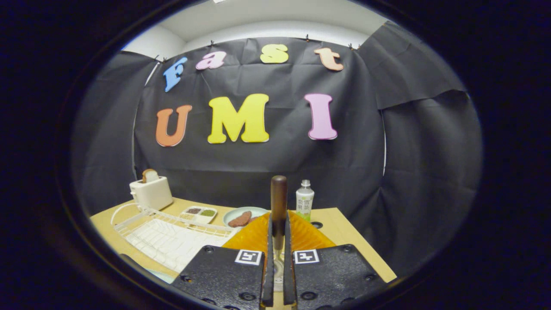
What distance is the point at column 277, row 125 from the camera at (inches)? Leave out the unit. 27.9
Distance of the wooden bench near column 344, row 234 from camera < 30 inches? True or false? True
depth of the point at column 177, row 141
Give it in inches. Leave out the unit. 26.8
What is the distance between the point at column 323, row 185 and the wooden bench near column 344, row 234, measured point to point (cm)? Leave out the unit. 37.0
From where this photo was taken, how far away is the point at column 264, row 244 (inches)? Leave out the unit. 3.0
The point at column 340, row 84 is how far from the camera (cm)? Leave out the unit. 67.7
